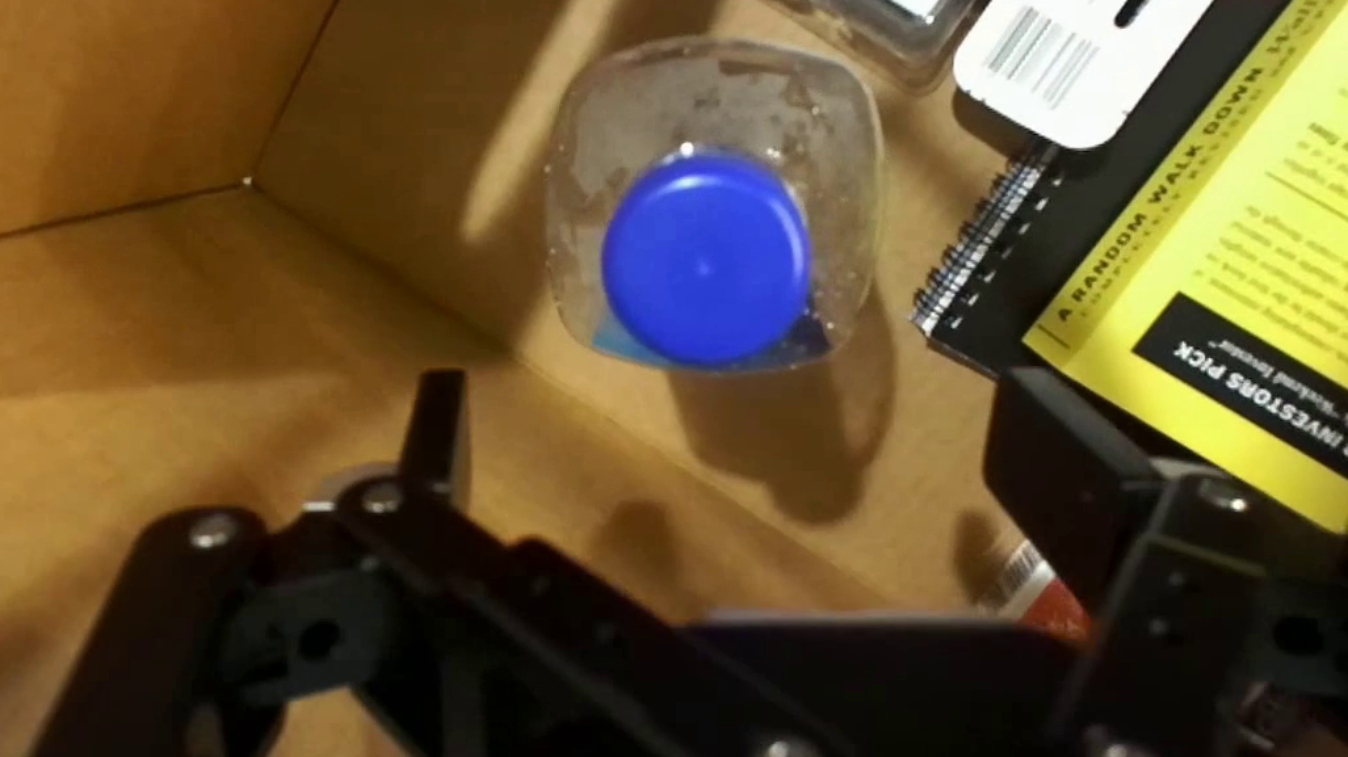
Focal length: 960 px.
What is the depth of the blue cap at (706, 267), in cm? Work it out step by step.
Physical size ≈ 3.1 cm
Endpoints: (706, 151), (706, 365)
Apparent size = 365 - 151 = 214 px
Distance from the camera = focal length × physical size / apparent size = 960 × 3.1 / 214 = 13.9 cm
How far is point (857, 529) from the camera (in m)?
0.31
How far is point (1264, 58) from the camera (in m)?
0.25
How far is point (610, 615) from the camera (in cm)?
8.9
